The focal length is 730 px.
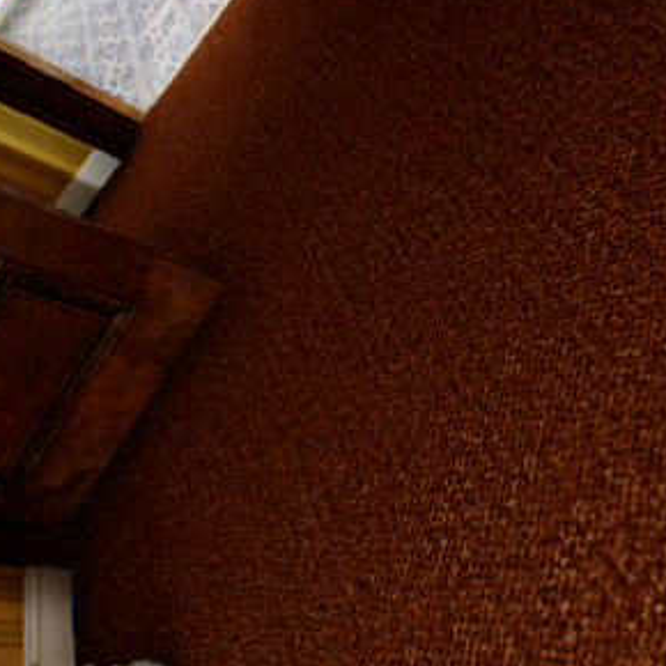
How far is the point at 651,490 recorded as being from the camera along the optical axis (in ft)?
4.48

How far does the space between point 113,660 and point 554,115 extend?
2.14 meters

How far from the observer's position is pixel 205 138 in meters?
3.46

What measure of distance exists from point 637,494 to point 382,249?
1074 mm

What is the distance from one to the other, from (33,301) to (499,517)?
1.72m

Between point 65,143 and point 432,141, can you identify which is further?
point 65,143

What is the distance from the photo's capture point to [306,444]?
219cm

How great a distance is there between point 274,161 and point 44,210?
0.85 m

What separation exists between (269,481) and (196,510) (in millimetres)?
366

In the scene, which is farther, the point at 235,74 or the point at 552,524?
the point at 235,74

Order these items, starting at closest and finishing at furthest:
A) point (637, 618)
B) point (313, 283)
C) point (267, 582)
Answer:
point (637, 618) < point (267, 582) < point (313, 283)

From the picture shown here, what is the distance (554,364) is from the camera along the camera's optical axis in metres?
1.61

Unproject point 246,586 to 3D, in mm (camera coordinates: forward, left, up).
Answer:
(2193, 216, -677)

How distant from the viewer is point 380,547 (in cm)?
185

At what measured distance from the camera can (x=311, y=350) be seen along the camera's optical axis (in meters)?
2.31

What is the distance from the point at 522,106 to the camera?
1.92m

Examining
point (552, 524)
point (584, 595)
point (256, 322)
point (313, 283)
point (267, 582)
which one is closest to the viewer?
point (584, 595)

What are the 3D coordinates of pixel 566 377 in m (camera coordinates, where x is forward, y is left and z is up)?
(1.57, -0.51, -0.09)

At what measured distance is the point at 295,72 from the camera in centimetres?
300

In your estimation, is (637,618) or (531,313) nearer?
(637,618)

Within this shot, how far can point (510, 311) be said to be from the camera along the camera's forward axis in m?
1.75

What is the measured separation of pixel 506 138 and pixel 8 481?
85.9 inches

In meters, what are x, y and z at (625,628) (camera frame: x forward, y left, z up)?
(1.34, -0.53, -0.52)
